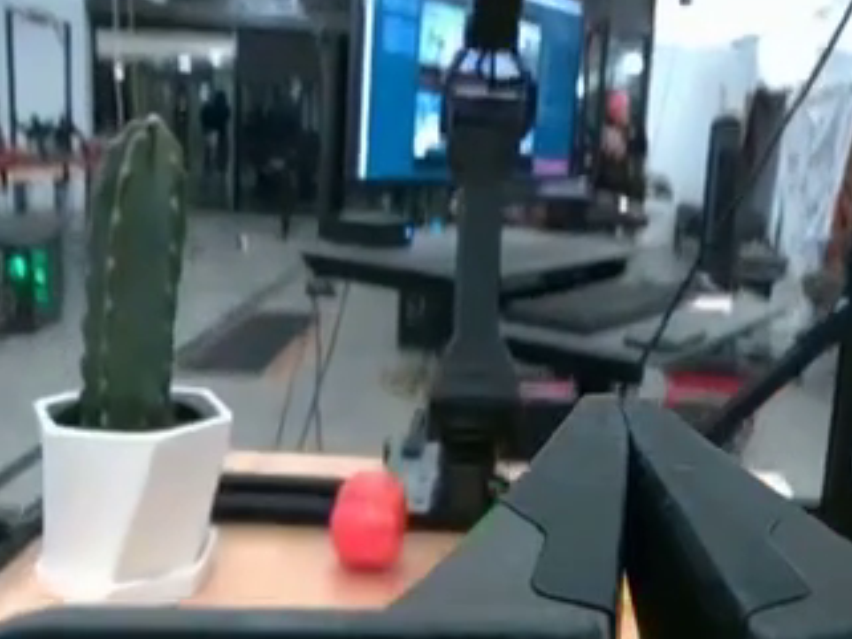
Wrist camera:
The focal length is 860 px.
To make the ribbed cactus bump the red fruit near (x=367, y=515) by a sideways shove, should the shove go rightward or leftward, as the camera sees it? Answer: Rightward.
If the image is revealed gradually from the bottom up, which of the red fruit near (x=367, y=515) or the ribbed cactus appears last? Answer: The ribbed cactus.
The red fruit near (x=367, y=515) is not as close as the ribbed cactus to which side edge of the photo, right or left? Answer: Left.
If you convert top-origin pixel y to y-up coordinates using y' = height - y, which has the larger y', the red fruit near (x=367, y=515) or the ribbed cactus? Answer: The ribbed cactus.
